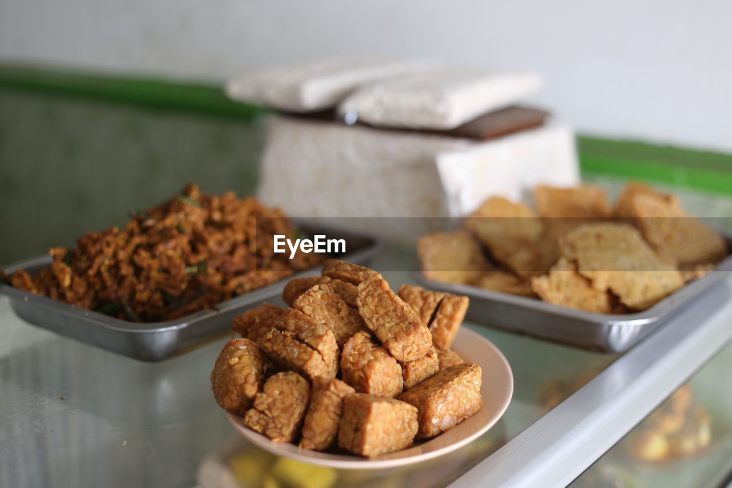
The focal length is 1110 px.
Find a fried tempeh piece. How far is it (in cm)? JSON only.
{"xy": [621, 263], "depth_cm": 80.9}
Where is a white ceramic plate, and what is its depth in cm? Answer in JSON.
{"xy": [432, 446], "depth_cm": 62.7}
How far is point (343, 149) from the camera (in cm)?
103.2
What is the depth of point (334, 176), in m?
1.047
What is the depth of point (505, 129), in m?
0.998
